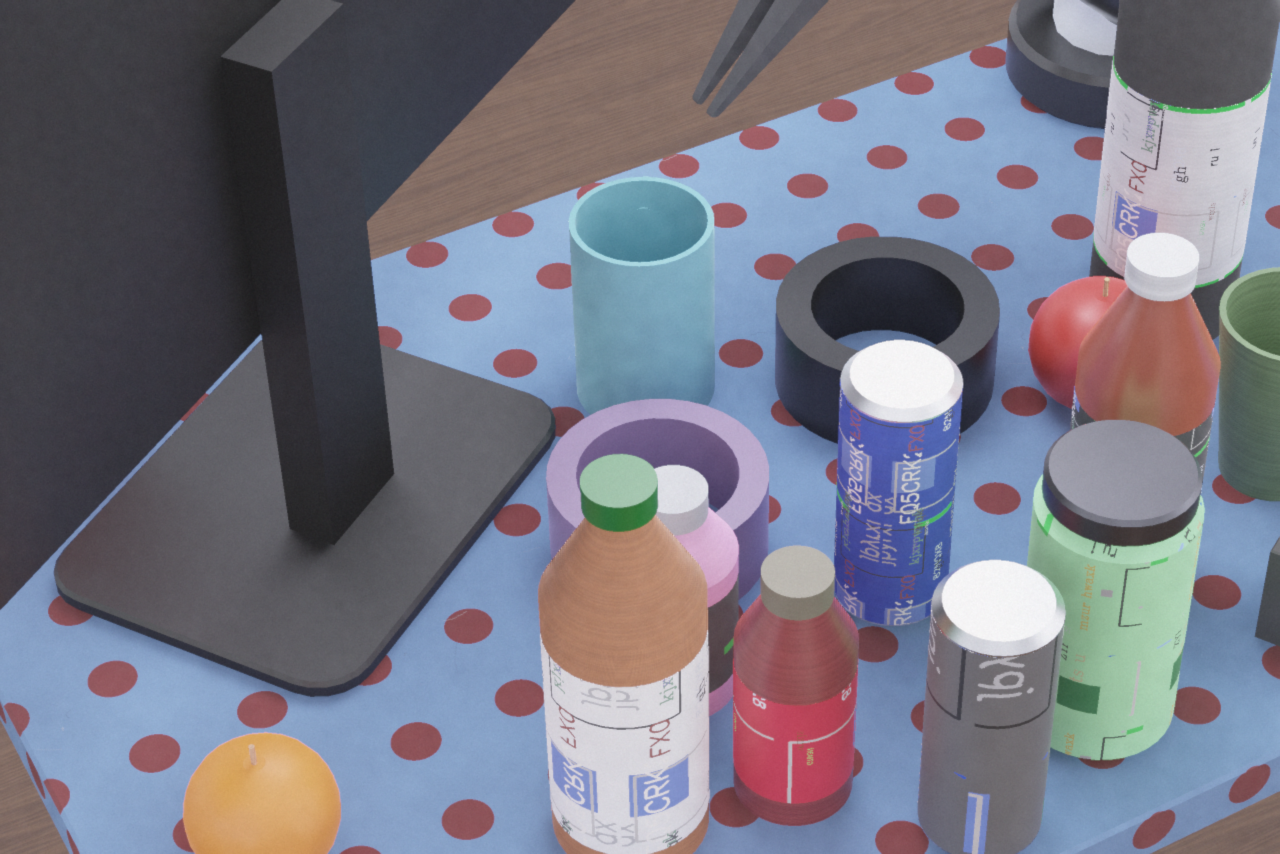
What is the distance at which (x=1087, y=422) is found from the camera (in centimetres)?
122.3

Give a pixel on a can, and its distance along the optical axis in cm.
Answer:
[895,480], 121.9 cm

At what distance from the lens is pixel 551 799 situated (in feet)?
3.90

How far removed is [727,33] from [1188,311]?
0.983 feet

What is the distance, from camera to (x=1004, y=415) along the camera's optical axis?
139.2 centimetres

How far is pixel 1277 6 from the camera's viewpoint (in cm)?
131.7

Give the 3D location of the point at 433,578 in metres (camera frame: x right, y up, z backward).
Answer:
(-0.096, -0.071, -1.302)

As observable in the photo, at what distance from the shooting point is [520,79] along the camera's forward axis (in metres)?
2.94

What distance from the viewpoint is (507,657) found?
127.6cm

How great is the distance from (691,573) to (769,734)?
0.325ft

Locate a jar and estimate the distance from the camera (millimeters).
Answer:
(1118, 579), 1141 millimeters

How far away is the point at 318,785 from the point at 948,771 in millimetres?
260

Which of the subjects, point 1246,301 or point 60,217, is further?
point 1246,301

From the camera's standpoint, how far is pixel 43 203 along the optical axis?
106.7 centimetres

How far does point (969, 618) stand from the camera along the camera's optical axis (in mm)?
1103

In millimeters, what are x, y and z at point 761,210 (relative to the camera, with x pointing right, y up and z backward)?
(66, 118, -1520)

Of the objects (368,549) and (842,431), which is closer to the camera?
(842,431)

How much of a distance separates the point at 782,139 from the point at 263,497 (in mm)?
395

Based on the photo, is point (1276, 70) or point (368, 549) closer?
point (368, 549)
